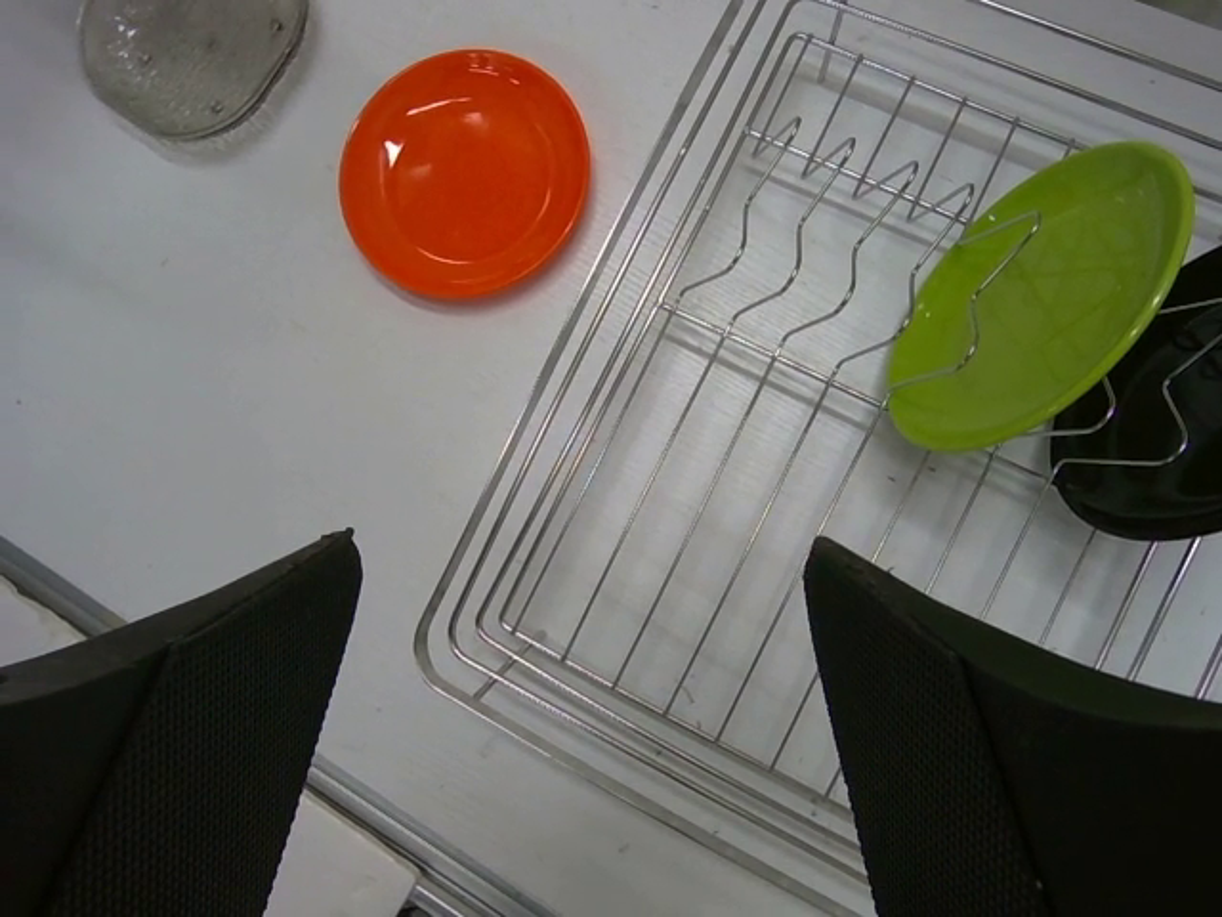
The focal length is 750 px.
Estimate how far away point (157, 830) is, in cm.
8.4
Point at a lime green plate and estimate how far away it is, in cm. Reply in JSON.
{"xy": [1079, 295], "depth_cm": 30.0}
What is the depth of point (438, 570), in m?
0.434
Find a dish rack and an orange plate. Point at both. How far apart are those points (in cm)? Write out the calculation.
Dish rack: pixel (617, 610), depth ≈ 41.8 cm
Orange plate: pixel (464, 170), depth ≈ 44.6 cm
Offset across the image ≈ 27.3 cm
Depth offset = 44.6 - 41.8 = 2.8 cm
Straight-line distance = √(offset across the image² + depth offset²) = √(27.3² + 2.8²) = 27.4 cm
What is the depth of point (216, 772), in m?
0.096
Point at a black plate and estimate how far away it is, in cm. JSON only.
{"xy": [1173, 501], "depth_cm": 30.0}
